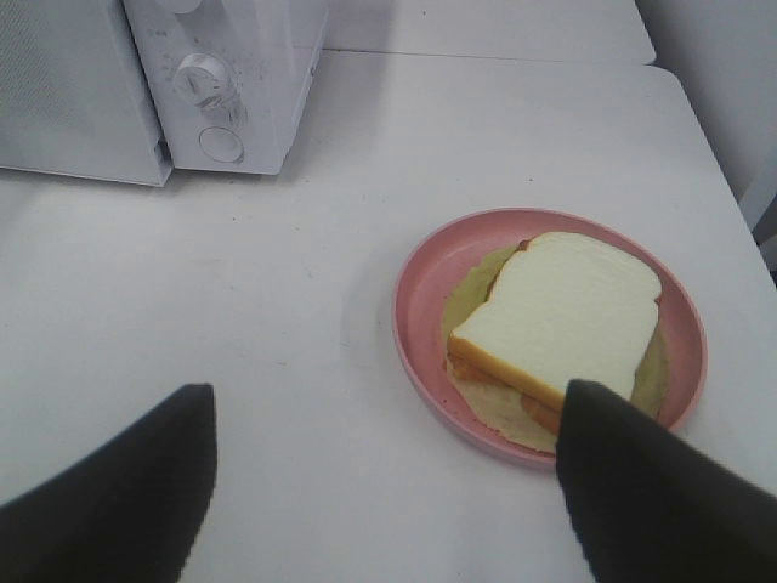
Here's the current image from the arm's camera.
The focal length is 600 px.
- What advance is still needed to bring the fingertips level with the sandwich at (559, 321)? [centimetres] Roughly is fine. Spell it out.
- twenty-four centimetres
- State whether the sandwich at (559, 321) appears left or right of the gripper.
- right
